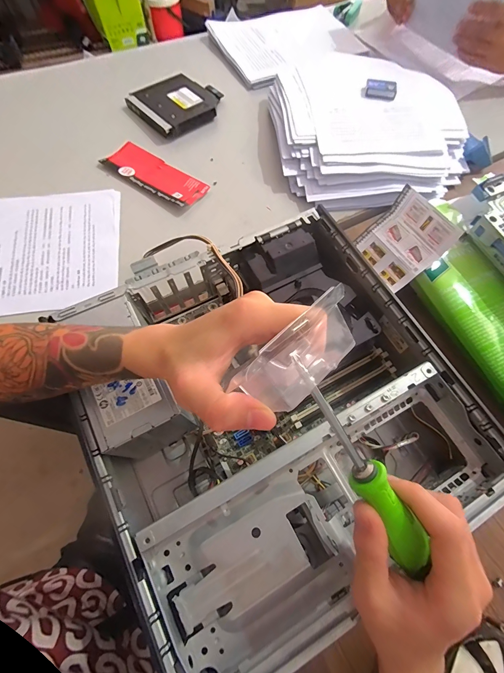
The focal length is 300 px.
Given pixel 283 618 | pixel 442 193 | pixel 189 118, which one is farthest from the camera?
pixel 189 118

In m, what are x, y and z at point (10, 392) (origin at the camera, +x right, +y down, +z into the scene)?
(-0.190, 0.047, 0.253)

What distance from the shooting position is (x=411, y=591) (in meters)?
0.16

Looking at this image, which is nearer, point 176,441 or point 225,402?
point 225,402

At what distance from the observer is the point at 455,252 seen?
39.4cm

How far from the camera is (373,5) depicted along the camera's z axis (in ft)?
2.64

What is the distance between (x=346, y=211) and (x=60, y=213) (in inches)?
17.83

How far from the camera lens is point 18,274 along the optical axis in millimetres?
461

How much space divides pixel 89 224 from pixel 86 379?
13.63 inches

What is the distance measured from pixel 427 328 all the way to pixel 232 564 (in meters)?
0.38

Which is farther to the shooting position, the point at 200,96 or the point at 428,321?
the point at 200,96

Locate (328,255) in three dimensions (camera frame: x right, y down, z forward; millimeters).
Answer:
(98, -96, 365)

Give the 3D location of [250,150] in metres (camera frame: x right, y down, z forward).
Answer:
(0.004, -0.330, 0.569)

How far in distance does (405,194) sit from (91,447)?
48.0 cm

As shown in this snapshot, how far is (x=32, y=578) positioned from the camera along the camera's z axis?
440 millimetres

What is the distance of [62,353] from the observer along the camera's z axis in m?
0.23

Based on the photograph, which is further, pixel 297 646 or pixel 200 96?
pixel 200 96

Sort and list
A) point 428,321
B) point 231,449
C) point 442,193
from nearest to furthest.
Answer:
point 231,449, point 428,321, point 442,193

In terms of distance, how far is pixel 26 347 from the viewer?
24.3 centimetres

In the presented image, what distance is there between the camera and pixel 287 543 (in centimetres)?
24.1

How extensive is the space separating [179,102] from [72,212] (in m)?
0.30

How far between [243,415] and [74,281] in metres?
0.41

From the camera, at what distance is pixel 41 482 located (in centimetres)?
120.3
